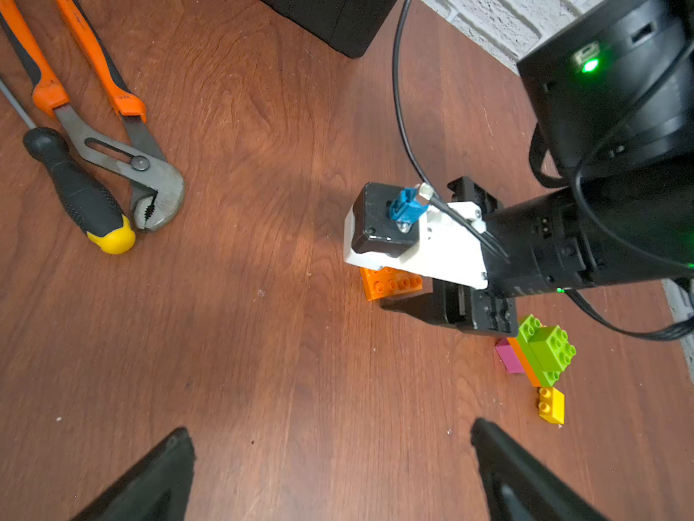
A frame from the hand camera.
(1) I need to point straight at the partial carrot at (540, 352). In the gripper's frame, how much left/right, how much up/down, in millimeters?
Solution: Move the gripper 220 millimeters right and 131 millimeters down.
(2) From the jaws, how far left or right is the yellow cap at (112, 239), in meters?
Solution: For the yellow cap at (112, 239): 0.142 meters left.
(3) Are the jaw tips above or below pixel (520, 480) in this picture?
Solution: The jaw tips appear above pixel (520, 480) in the picture.
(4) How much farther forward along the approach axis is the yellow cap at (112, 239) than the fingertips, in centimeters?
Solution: The yellow cap at (112, 239) is 11.1 centimeters ahead.
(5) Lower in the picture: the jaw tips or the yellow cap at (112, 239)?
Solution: The jaw tips are lower in the picture.
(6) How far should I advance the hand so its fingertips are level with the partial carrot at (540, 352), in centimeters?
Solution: Roughly 18.1 centimeters ahead of the tips.
